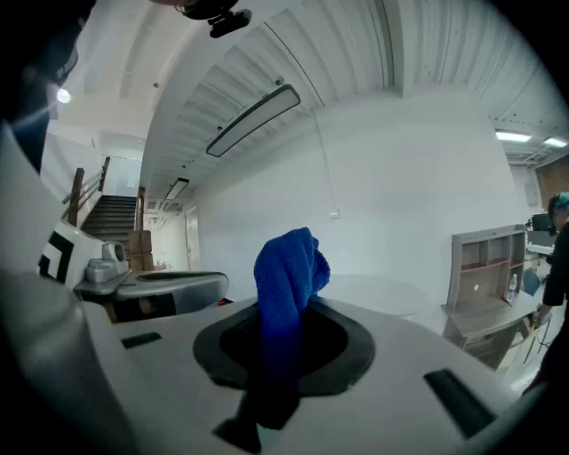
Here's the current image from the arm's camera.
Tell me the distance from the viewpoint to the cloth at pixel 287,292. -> 8.2 centimeters
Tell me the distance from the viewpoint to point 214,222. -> 236.5 centimeters
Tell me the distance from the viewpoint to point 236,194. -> 200.0 centimeters
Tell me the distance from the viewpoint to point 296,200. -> 142.5 centimeters
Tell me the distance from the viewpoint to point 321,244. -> 128.1 centimeters
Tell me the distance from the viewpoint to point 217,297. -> 12.5 centimeters
